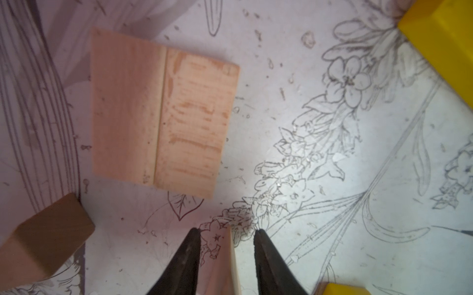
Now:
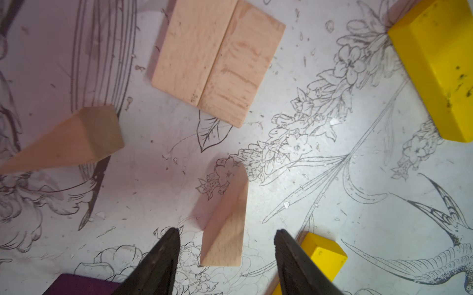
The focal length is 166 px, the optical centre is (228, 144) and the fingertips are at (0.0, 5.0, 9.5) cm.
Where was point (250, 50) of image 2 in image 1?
[200, 109]
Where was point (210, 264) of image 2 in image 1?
out of view
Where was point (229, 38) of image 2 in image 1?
[169, 101]
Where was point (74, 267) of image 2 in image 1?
out of view
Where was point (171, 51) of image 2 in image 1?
[104, 133]
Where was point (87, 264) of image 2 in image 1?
out of view
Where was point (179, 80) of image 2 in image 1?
[124, 163]
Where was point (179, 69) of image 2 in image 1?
[119, 151]
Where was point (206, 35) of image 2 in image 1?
[139, 105]
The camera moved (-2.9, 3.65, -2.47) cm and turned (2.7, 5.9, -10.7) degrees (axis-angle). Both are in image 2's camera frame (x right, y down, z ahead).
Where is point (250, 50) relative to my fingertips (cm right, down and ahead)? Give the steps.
In image 1: (200, 109)
Lens distortion: small
With the camera's turn undone = (200, 109) rotated by (-2.7, -5.9, 10.7) degrees = (189, 110)
Disparity in x = 189 - 250 = -61 px
Pixels from centre = 189 - 228 = -39 px
Depth = (focal length * move right - pixels from centre * move ahead) / disparity = (166 * (-2.9) - (-39) * (-2.47)) / (-61) = (-481.4 - 96.33) / (-61) = -577.73 / (-61) = 9.5 cm
Right of the camera: about 1.3 cm
Down from the camera: about -5.0 cm
Offset = (right, down, depth) - fingertips = (1.3, -5.0, 9.5) - (0.0, 5.0, 9.5) = (1.3, -10.0, 0.0) cm
Would the fingertips close on that exact spot? no
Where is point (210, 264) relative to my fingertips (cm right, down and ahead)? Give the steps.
In image 1: out of view, so can't triangulate
Depth by eye: about 11.0 cm
Right of the camera: about -1.2 cm
Down from the camera: about 7.5 cm
Offset = (right, down, depth) - fingertips = (-1.2, 7.5, 11.0) - (0.0, 5.0, 9.5) = (-1.2, 2.5, 1.5) cm
Would the fingertips close on that exact spot? no
